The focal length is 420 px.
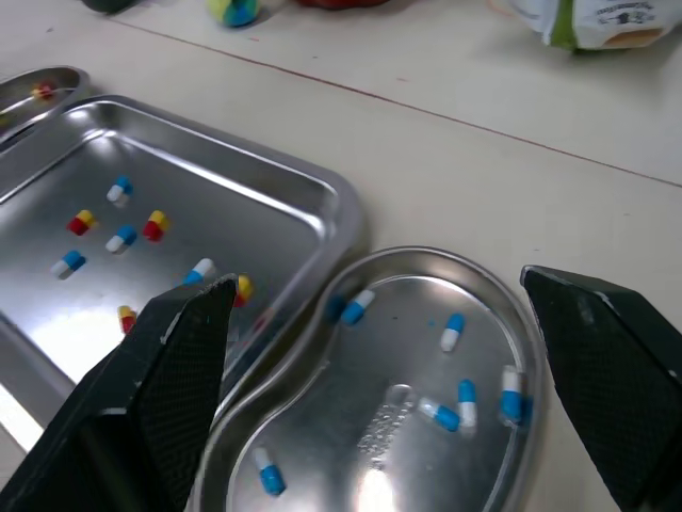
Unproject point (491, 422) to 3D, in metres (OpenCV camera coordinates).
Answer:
(0.065, 0.072, 0.178)

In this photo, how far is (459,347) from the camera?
0.657ft

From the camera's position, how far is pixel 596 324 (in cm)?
7.3

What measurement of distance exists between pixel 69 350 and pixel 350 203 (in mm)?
182

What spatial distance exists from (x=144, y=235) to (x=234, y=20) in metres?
0.287

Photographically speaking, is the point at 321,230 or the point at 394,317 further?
the point at 321,230

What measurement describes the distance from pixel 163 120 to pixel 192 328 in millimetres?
308

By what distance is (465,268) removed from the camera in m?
0.207

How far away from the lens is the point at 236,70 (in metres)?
0.399

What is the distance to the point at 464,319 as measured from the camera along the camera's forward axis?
20.6 cm

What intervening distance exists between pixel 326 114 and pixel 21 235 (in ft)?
0.806

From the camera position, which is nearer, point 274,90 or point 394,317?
point 394,317

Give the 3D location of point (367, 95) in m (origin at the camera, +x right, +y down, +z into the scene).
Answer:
(0.022, -0.135, 0.349)

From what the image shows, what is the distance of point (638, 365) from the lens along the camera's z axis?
0.207ft

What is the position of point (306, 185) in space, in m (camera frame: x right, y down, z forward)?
(-0.022, -0.045, 0.267)

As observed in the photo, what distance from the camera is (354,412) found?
190 mm

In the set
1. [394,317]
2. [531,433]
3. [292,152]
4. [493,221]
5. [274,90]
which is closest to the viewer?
[531,433]

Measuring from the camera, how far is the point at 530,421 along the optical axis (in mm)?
169

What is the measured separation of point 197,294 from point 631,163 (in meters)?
0.285

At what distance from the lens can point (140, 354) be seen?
0.063 metres

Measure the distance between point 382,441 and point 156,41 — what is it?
488mm

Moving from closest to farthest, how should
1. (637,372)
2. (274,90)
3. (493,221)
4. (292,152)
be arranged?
1. (637,372)
2. (493,221)
3. (292,152)
4. (274,90)

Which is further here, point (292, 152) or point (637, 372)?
point (292, 152)
